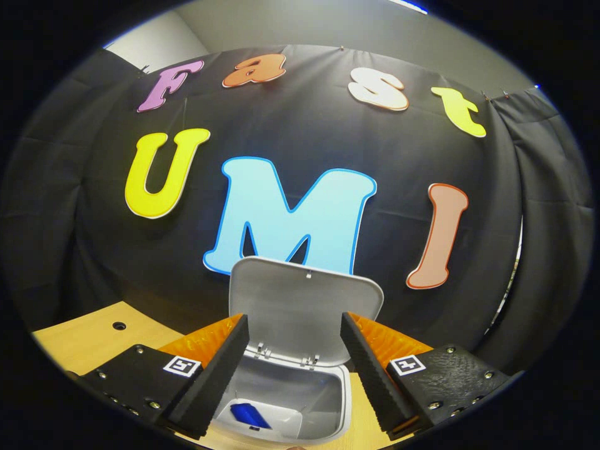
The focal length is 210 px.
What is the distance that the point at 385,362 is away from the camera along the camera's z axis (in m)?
0.069

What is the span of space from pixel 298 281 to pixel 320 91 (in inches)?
21.32

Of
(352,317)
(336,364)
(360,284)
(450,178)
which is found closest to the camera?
(352,317)

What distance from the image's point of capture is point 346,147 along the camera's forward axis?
41.1 cm

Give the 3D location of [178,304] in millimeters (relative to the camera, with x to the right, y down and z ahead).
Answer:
(-358, 264, 460)

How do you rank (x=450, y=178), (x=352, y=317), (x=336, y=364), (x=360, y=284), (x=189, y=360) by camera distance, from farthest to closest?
(x=450, y=178)
(x=336, y=364)
(x=360, y=284)
(x=352, y=317)
(x=189, y=360)

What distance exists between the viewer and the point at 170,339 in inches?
17.70

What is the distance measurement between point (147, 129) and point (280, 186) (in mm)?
570

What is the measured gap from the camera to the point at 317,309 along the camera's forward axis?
0.218 metres

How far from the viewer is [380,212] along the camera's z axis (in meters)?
0.393

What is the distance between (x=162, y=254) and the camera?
0.449 m

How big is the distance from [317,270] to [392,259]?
268 mm

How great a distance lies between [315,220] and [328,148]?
0.620 feet

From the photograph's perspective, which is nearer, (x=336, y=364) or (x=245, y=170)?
(x=336, y=364)

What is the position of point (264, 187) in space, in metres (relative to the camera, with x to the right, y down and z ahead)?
(-0.074, -0.091, 0.407)

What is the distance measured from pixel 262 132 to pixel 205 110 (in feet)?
0.776

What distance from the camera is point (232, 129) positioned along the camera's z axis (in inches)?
17.24

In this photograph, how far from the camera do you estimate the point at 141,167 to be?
1.452 feet

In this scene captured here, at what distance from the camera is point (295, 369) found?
23.3cm

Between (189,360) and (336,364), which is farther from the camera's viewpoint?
(336,364)

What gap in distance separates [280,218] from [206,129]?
36.1 cm

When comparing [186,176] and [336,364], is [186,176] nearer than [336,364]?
No

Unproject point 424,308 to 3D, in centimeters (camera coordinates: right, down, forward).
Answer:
(34.2, 25.4, 42.0)
